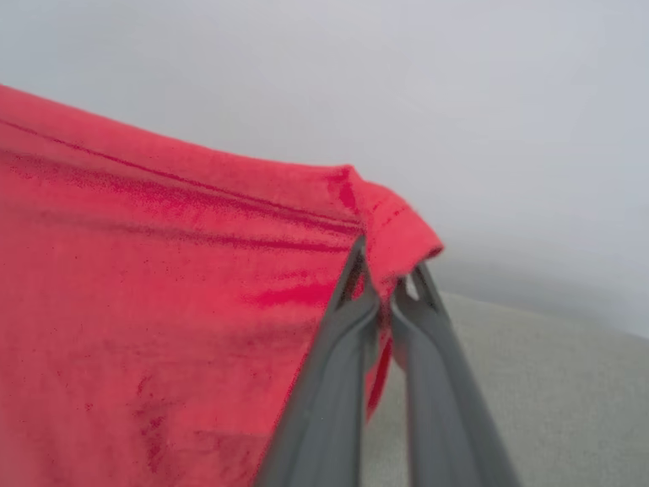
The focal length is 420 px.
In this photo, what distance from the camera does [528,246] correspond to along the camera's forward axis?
1.703 feet

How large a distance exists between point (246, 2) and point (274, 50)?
1.98 inches

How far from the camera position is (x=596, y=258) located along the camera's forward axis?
1.649ft

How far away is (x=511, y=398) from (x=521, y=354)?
0.155ft

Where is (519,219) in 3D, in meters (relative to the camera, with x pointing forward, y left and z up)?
(0.494, -0.245, 0.030)

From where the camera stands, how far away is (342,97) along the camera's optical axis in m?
0.44

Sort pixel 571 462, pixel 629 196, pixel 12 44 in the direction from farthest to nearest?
pixel 12 44, pixel 629 196, pixel 571 462

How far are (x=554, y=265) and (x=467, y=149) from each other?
0.729 ft

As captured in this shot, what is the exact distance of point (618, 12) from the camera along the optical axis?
11.84 inches

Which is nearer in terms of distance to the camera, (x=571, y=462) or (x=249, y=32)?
(x=571, y=462)

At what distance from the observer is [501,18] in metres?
0.33

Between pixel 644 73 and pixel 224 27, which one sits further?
pixel 224 27

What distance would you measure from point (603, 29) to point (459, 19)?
0.12 metres

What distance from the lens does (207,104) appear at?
1.669 feet

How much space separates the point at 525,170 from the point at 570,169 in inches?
1.86

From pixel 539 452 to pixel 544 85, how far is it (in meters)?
0.33

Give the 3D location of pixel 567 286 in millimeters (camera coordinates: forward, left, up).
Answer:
(550, -344, -62)

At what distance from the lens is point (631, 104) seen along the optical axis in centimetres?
35.0

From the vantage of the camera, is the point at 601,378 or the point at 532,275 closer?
the point at 601,378

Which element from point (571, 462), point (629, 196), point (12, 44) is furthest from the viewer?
point (12, 44)

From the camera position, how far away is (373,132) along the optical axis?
464mm

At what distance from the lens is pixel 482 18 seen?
1.113 feet

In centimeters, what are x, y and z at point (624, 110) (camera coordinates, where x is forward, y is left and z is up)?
(35.7, -28.8, 12.8)
